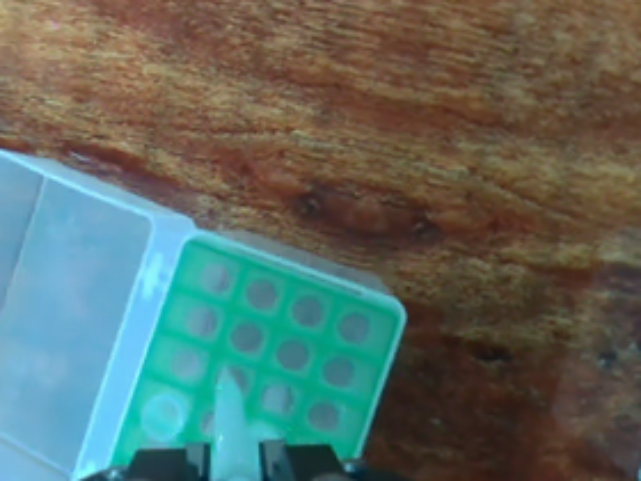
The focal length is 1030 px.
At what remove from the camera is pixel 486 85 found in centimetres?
50.9

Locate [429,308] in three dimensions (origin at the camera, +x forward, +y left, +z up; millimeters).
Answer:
(516, -53, -33)

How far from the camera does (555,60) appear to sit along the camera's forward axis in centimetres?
51.0

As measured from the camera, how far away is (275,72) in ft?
1.647

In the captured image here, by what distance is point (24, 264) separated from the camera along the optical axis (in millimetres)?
498

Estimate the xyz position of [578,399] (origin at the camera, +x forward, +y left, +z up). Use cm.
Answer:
(52.4, -12.6, -7.7)

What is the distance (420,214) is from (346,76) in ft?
0.251

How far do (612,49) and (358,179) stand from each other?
13.9cm

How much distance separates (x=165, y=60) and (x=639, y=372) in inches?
10.93

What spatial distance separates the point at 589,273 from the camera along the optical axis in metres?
0.519

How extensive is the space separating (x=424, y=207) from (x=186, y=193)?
117 millimetres

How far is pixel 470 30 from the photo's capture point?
0.506m

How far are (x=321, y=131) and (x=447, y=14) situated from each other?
0.084m

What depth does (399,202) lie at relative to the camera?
0.511 m

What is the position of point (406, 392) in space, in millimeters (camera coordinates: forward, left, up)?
(519, -42, -75)

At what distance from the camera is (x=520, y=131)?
51.2cm

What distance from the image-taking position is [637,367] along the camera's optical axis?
0.524 meters

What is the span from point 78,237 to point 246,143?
0.309 feet
